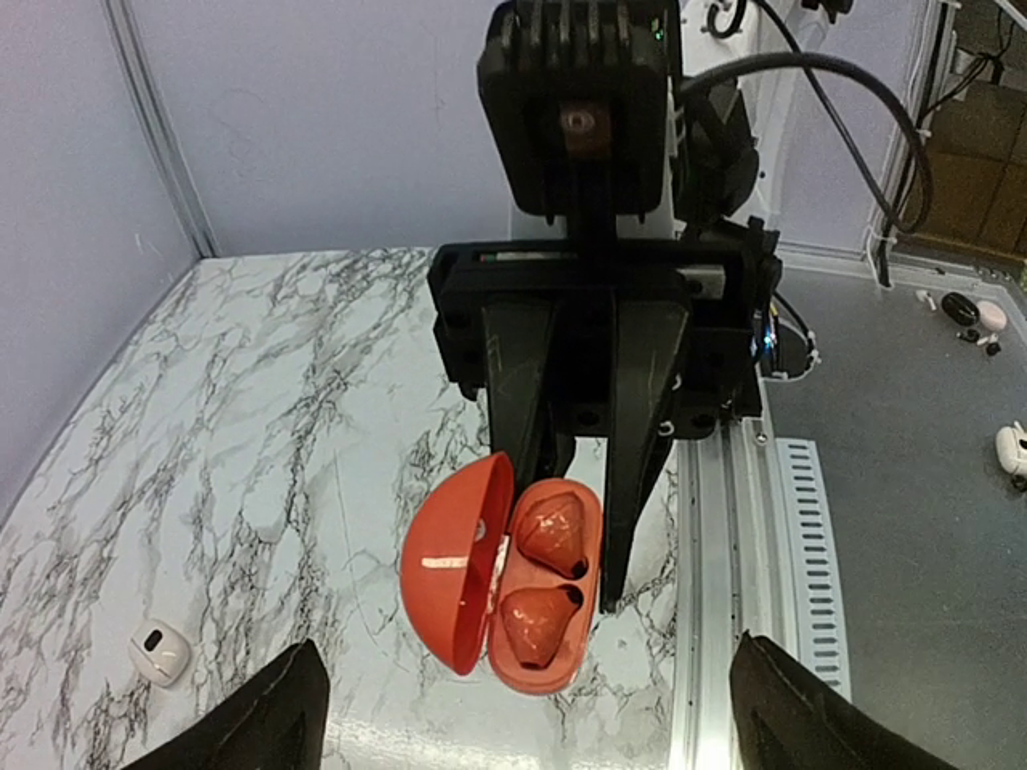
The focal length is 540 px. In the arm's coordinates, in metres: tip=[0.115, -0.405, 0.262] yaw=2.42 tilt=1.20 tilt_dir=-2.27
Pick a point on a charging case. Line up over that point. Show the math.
Charging case: at (466, 565)
Spot straight below the gripper: (530, 685)
Error right in the image ≈ -0.011 m
Error up in the image ≈ 0.018 m
Image right, in the arm's axes = (cos(yaw), sin(yaw)) = (cos(2.42), sin(2.42)) = (-0.751, 0.661)
Image up, in the arm's axes = (-sin(yaw), cos(yaw)) = (-0.661, -0.751)
Move = error right × image right + error up × image up = -0.011 × (-0.751, 0.661) + 0.018 × (-0.661, -0.751) = (-0.004, -0.021) m
New position = tip + move = (0.115, -0.405) + (-0.004, -0.021) = (0.111, -0.426) m
Distance to move = √((-0.004)² + (-0.021)²) = 0.021 m
Lined up before moving (within 0.02 m)? 0.021 ≥ 0.02, so no
